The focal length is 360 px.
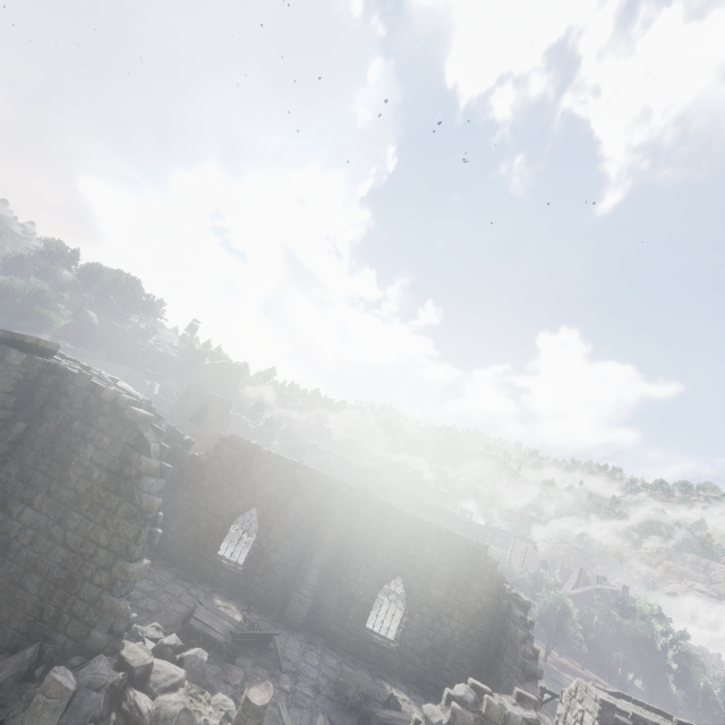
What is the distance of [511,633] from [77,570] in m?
17.2

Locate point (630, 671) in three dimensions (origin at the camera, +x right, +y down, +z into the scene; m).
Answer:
(34.41, 39.65, 46.56)

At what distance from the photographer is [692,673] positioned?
1780 inches

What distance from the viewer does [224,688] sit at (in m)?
11.5

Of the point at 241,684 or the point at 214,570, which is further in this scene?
the point at 214,570

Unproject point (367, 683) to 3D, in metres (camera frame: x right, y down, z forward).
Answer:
(0.20, 12.38, 13.97)

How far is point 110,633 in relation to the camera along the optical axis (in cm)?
933

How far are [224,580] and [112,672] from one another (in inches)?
393

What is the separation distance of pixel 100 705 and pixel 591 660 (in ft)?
262

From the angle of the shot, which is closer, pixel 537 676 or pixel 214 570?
pixel 537 676

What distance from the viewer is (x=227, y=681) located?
11.8 metres

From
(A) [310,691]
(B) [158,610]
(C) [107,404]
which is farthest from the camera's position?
(B) [158,610]

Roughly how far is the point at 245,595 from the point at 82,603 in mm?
10111

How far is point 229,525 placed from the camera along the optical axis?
62.3 ft

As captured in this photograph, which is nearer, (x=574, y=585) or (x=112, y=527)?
(x=112, y=527)

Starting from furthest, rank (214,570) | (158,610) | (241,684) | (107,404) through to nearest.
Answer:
(214,570)
(158,610)
(241,684)
(107,404)

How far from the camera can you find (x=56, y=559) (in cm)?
966

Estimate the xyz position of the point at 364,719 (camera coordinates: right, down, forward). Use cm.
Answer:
(6, 1270, 1288)

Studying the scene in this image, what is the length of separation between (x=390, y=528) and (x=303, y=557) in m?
4.68

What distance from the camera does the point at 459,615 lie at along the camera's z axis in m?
17.8

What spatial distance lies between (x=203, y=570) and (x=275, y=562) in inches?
143

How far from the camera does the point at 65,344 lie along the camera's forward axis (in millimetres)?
67312

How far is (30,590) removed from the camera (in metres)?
9.45
